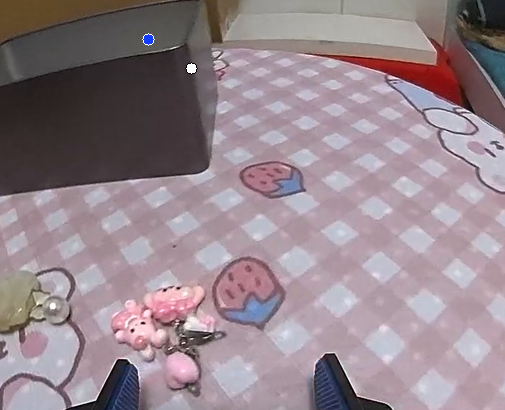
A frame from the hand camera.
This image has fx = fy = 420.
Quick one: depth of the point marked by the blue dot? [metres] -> 0.254 meters
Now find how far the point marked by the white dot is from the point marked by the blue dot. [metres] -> 0.096 meters
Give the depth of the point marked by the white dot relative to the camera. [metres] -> 0.180 meters
